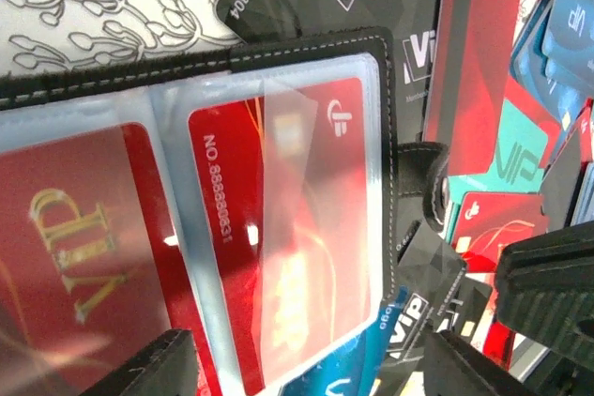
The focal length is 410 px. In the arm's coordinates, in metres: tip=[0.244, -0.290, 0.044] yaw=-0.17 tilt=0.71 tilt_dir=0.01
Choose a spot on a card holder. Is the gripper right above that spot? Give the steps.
Card holder: at (43, 186)
Going straight down, the gripper lands at: (255, 308)
Error right in the image ≈ -0.043 m
Error up in the image ≈ 0.043 m
Image right, in the arm's axes = (cos(yaw), sin(yaw)) = (cos(-0.17), sin(-0.17)) = (0.986, -0.169)
Image up, in the arm's axes = (-sin(yaw), cos(yaw)) = (0.169, 0.986)
Move = error right · image right + error up · image up = -0.043 · (0.986, -0.169) + 0.043 · (0.169, 0.986) = (-0.035, 0.050) m
Target = tip + move = (0.244, -0.290) + (-0.035, 0.050) = (0.209, -0.240) m
Distance to move = √((-0.035)² + 0.050²) = 0.061 m
Lined up (within 0.02 m)? 0.061 ≥ 0.02, so no
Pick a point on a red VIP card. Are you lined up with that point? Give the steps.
Red VIP card: at (278, 144)
Going straight down, the gripper lands at: (255, 308)
Error right in the image ≈ 0.009 m
Error up in the image ≈ 0.045 m
Image right, in the arm's axes = (cos(yaw), sin(yaw)) = (cos(-0.17), sin(-0.17)) = (0.986, -0.169)
Image up, in the arm's axes = (-sin(yaw), cos(yaw)) = (0.169, 0.986)
Move = error right · image right + error up · image up = 0.009 · (0.986, -0.169) + 0.045 · (0.169, 0.986) = (0.016, 0.043) m
Target = tip + move = (0.244, -0.290) + (0.016, 0.043) = (0.260, -0.247) m
Distance to move = √(0.016² + 0.043²) = 0.046 m
Lined up (within 0.02 m)? 0.046 ≥ 0.02, so no
